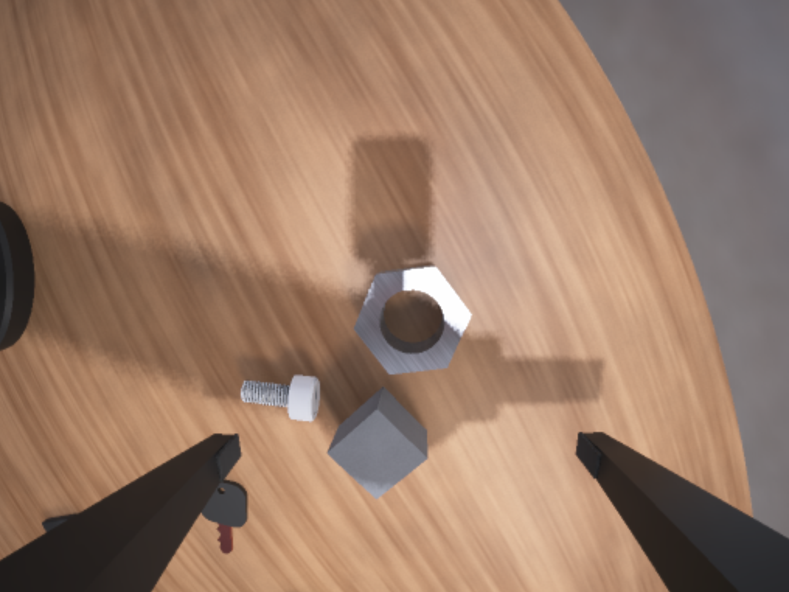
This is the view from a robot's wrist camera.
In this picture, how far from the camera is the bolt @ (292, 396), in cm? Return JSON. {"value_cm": 17.9}
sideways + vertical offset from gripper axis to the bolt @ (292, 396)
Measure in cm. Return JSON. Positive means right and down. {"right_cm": -4.7, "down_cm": -0.2}
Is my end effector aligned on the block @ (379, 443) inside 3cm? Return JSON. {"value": true}
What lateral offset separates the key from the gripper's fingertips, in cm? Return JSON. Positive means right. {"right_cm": -9.2}
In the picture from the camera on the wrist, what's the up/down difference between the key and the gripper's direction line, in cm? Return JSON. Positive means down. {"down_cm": 6.7}
